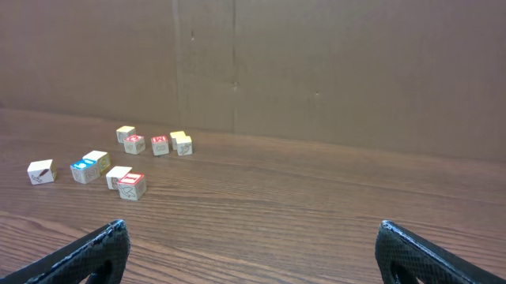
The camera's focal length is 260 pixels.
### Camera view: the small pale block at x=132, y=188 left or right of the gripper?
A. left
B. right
A

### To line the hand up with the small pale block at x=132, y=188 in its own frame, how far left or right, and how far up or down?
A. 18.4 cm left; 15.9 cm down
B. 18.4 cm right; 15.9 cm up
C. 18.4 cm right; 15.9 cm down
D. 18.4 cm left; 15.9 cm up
A

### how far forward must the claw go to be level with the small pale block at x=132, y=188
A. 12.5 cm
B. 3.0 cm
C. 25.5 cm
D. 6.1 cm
C

